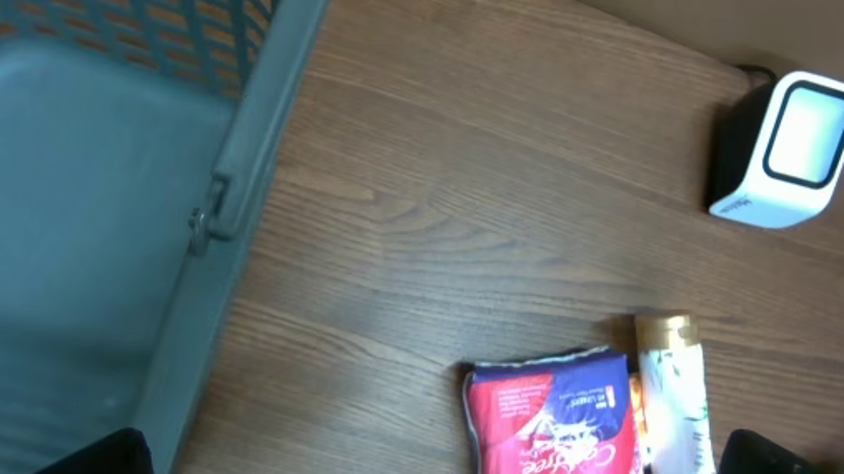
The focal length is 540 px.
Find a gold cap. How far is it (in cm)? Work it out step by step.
Location: (665, 331)
Opposite edges: (636, 334), (695, 328)
Size in pixels = sqrt((695 - 636)^2 + (334 - 328)^2) = 59 px
True size: about 4.7 cm
Distance = focal length * true size / size in pixels = 540 * 4.7 / 59 = 43.0 cm
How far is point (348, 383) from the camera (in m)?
0.445
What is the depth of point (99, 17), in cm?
35.9
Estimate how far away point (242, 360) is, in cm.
43.2
